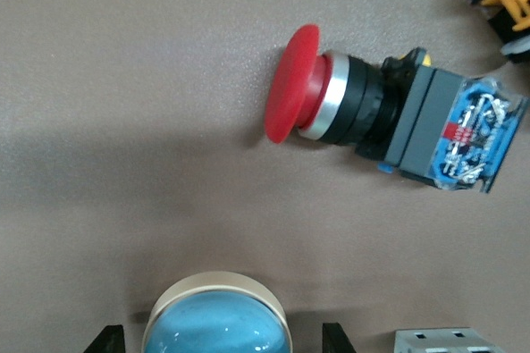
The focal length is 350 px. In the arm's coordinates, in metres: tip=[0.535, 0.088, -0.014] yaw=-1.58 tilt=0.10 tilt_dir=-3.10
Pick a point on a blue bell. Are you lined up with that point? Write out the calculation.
Blue bell: at (218, 352)
Where the gripper would land: (223, 331)
Offset right in the picture: about 0.001 m
Offset up in the picture: about 0.017 m, ignoring height (the point only appears below the landing spot because of the viewpoint)
Picture right, in the arm's axes = (cos(yaw), sin(yaw)) = (cos(-1.58), sin(-1.58)) = (-0.009, -1.000)
Picture up, in the arm's axes = (-sin(yaw), cos(yaw)) = (1.000, -0.009)
Move = offset right * picture right + offset up * picture up = 0.001 * (-0.009, -1.000) + 0.017 * (1.000, -0.009) = (0.017, -0.001) m
New position = tip + move = (0.535, 0.088) + (0.017, -0.001) = (0.552, 0.087) m
Distance to move = sqrt(0.017^2 + (-0.001)^2) = 0.017 m
Lined up (within 0.02 m)? 0.017 < 0.02, so yes
